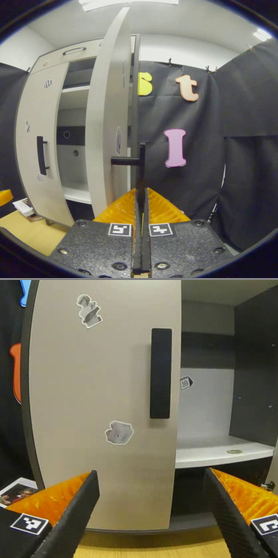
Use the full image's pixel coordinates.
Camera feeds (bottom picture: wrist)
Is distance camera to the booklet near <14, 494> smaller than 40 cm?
nope
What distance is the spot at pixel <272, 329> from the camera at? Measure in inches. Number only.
14.3
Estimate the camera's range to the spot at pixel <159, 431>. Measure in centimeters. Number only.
33.7
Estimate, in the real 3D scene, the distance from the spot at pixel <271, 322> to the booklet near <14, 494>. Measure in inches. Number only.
36.6
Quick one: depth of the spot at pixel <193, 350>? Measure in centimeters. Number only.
57.1
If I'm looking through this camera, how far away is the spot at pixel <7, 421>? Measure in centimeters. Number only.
70.7
